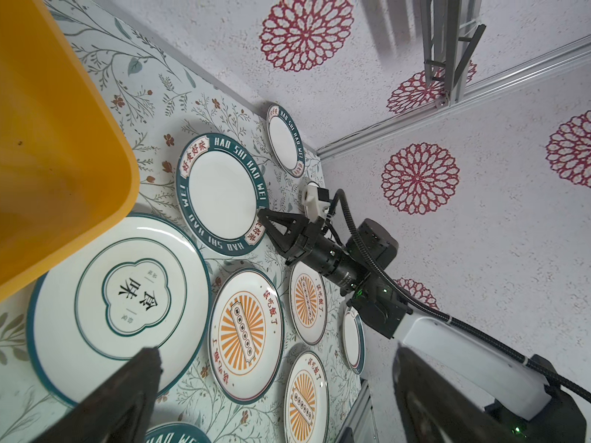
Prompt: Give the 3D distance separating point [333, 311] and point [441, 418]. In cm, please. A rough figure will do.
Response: 67 centimetres.

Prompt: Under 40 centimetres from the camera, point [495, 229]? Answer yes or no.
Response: No.

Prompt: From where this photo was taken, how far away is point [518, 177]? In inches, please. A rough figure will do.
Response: 28 inches.

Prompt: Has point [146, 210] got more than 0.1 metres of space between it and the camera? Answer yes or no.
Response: Yes.

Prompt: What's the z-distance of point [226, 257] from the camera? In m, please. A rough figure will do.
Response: 0.39 metres.

